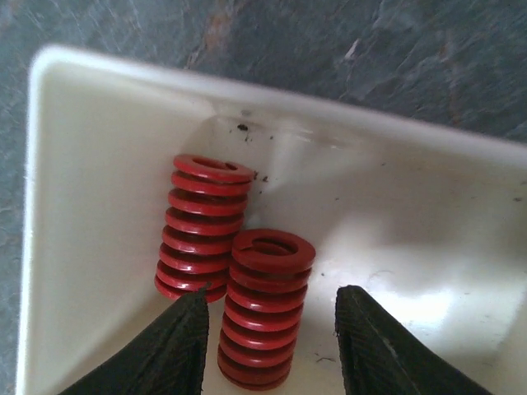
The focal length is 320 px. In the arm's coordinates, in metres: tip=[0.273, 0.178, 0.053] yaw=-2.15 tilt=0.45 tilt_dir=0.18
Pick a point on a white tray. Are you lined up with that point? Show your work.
White tray: pixel (410, 209)
Spot straight below the gripper: (272, 294)
Error right in the image ≈ 0.042 m
Error up in the image ≈ 0.025 m
Image right, in the arm's axes = (cos(yaw), sin(yaw)) = (cos(-2.15), sin(-2.15)) = (-0.547, -0.837)
Image up, in the arm's axes = (-sin(yaw), cos(yaw)) = (0.837, -0.547)
Move = error right × image right + error up × image up = 0.042 × (-0.547, -0.837) + 0.025 × (0.837, -0.547) = (-0.002, -0.049) m
Target = tip + move = (0.273, 0.178) + (-0.002, -0.049) = (0.271, 0.129) m
Distance to move = √((-0.002)² + (-0.049)²) = 0.049 m
Lined up (within 0.02 m)? 0.049 ≥ 0.02, so no
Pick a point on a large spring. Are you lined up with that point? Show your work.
Large spring: pixel (273, 259)
Spot straight below the gripper: (272, 294)
Error right in the image ≈ -0.001 m
Error up in the image ≈ 0.010 m
Image right, in the arm's axes = (cos(yaw), sin(yaw)) = (cos(-2.15), sin(-2.15)) = (-0.547, -0.837)
Image up, in the arm's axes = (-sin(yaw), cos(yaw)) = (0.837, -0.547)
Move = error right × image right + error up × image up = -0.001 × (-0.547, -0.837) + 0.010 × (0.837, -0.547) = (0.009, -0.005) m
Target = tip + move = (0.273, 0.178) + (0.009, -0.005) = (0.282, 0.173) m
Distance to move = √(0.009² + (-0.005)²) = 0.010 m
Lined up (within 0.02 m)? 0.010 < 0.02, so yes
